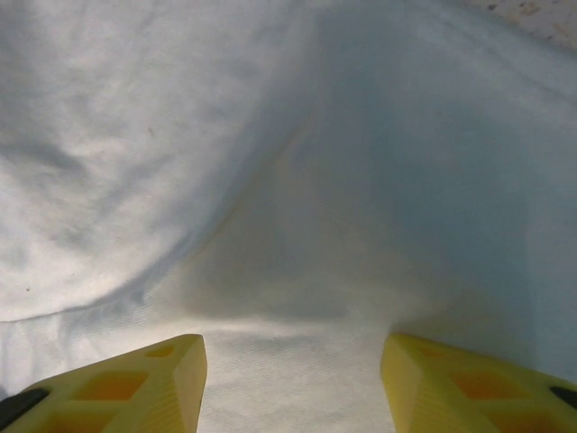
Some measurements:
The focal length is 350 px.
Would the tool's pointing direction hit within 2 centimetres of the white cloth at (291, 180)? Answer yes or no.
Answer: No
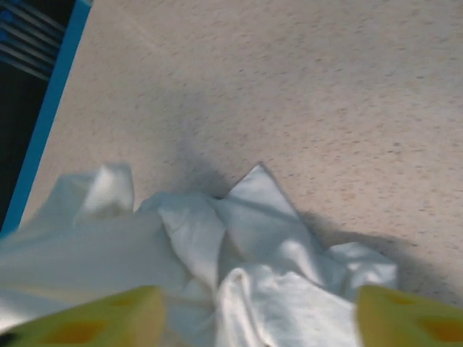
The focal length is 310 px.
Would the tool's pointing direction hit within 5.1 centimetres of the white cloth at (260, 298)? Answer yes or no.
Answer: No
